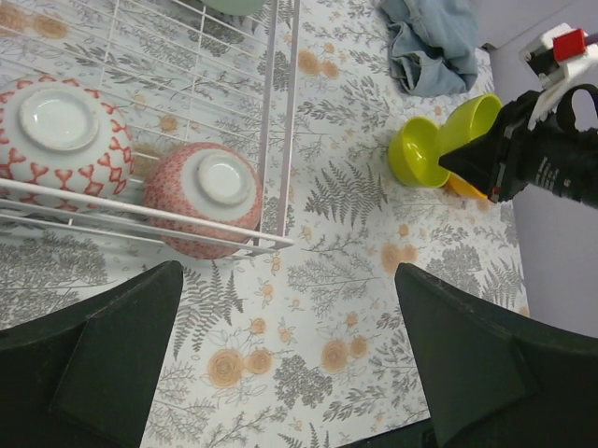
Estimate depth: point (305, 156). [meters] ~0.50 m
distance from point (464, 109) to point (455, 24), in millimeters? ~317 mm
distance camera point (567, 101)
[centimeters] ~32 cm
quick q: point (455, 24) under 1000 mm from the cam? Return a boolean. True
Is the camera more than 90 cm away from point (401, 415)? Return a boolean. False
